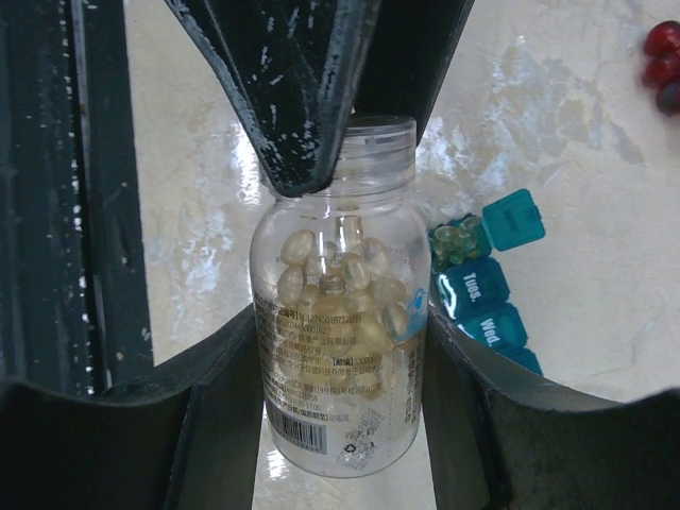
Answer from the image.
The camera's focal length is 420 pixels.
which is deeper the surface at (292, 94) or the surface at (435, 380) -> surface at (435, 380)
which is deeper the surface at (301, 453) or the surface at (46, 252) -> surface at (46, 252)
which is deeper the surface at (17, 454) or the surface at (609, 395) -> surface at (609, 395)
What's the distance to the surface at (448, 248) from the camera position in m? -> 0.256
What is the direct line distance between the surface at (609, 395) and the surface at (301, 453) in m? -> 0.235
